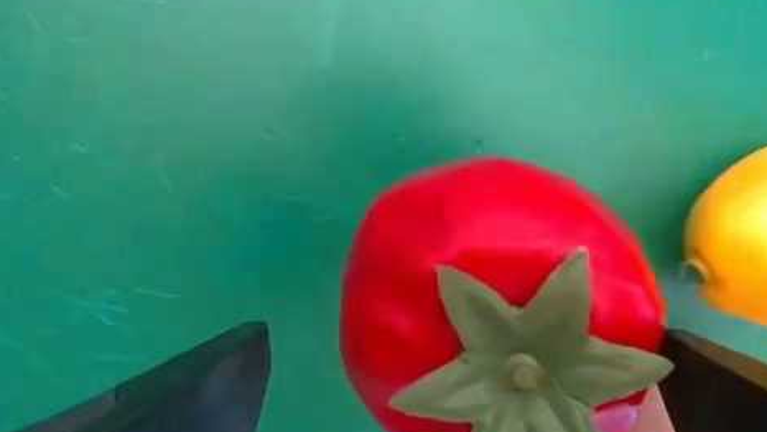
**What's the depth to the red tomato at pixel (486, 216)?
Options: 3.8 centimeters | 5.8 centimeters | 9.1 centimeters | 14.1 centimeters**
9.1 centimeters

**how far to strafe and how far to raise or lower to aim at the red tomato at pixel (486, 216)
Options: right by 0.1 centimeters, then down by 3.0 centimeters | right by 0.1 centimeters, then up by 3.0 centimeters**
right by 0.1 centimeters, then up by 3.0 centimeters

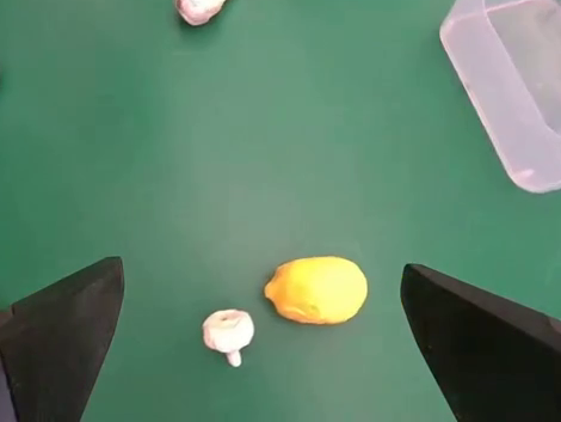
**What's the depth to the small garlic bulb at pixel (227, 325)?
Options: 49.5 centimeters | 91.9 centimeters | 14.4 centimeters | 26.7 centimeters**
26.7 centimeters

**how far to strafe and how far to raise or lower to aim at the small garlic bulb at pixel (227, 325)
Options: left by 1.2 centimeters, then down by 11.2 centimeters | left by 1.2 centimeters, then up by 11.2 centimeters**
left by 1.2 centimeters, then down by 11.2 centimeters

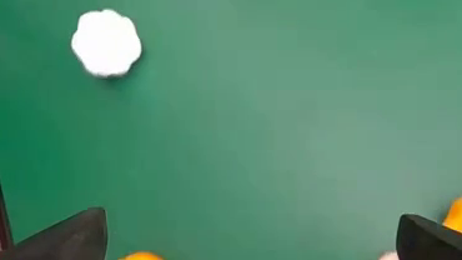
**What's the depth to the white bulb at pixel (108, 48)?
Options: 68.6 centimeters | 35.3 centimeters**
35.3 centimeters

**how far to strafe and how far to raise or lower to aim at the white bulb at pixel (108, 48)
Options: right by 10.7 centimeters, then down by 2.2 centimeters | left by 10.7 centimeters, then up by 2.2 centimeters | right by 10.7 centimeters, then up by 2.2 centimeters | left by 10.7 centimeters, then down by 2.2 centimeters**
left by 10.7 centimeters, then up by 2.2 centimeters

